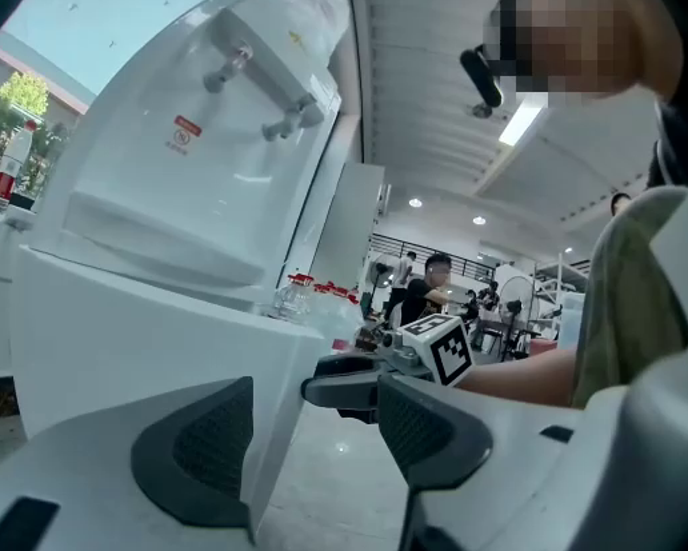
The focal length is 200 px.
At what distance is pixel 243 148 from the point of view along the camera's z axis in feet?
0.774

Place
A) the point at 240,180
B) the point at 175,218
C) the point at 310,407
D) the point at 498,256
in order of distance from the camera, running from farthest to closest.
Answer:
the point at 498,256
the point at 310,407
the point at 240,180
the point at 175,218

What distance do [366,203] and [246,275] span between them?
1.802 meters

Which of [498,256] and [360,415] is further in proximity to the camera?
[498,256]

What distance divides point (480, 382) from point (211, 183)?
0.425 meters

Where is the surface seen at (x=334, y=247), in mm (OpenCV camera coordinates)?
(-87, -254, 1808)

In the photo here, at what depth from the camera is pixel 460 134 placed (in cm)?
218.2

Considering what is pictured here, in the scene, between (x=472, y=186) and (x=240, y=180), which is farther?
(x=472, y=186)

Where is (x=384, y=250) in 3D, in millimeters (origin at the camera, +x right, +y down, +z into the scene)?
(1782, -1106, 8802)

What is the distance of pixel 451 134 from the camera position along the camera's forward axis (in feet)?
7.363

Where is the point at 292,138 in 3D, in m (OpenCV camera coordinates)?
(-0.081, -0.234, 0.297)

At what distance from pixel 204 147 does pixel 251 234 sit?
0.133 metres

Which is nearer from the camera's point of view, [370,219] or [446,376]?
[446,376]

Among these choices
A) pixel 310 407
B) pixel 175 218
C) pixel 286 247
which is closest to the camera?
pixel 175 218

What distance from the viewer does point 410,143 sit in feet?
8.699

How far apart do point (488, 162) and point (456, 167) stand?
49.2 cm

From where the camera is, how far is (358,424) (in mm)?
677

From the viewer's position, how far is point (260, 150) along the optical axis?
26.1 centimetres

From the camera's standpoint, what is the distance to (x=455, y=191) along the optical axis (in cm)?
302.5

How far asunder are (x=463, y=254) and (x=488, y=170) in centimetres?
467.8

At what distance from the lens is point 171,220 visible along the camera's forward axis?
0.567 ft

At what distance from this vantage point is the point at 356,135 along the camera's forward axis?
2218 millimetres

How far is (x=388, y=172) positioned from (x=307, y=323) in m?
3.121
